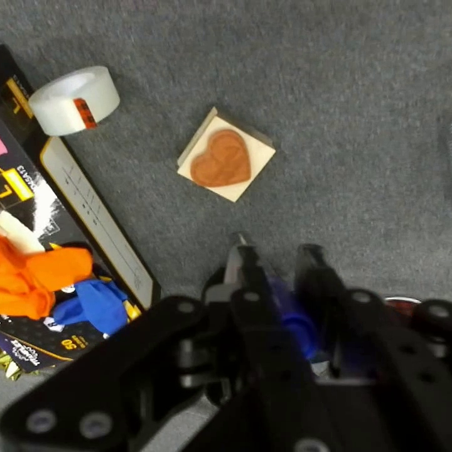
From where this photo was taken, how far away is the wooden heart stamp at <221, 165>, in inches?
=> Maybe 13.0 inches.
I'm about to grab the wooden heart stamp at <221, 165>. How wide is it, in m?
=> That'd be about 0.041 meters.
